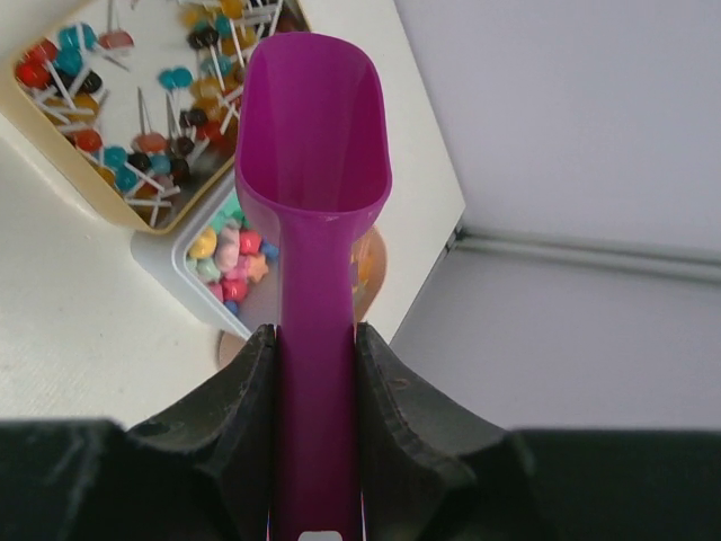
Which sits further from the lens, the spot at pixel 380,41 or the spot at pixel 134,162? -> The spot at pixel 380,41.
How far is the spot at pixel 2,211 from where the picture was taken? -> 253 mm.
As seen in the photo, which lies farther from the camera: the spot at pixel 642,481 or the spot at pixel 567,416? -> The spot at pixel 567,416.
What's the camera's distance to the spot at pixel 434,363? -> 627 mm.
How far is the spot at pixel 539,346 from where the picture was taken? -> 599 mm.
I'd like to know the distance between the spot at pixel 380,41 and the spot at pixel 134,162. -> 300 mm.
